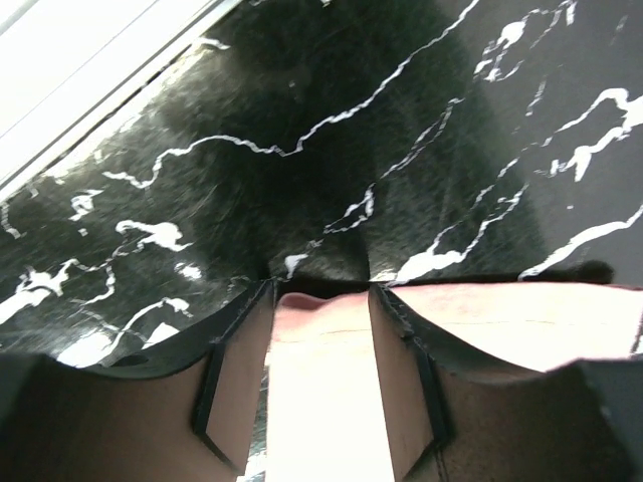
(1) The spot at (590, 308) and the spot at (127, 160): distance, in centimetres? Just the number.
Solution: 19.6
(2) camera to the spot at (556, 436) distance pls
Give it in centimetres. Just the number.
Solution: 4.0
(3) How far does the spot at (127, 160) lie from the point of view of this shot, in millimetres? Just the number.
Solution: 122
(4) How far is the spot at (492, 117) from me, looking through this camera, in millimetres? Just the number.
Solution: 134
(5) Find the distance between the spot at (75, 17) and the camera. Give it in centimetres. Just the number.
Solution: 10.5
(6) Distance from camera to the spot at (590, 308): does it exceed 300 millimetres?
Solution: No
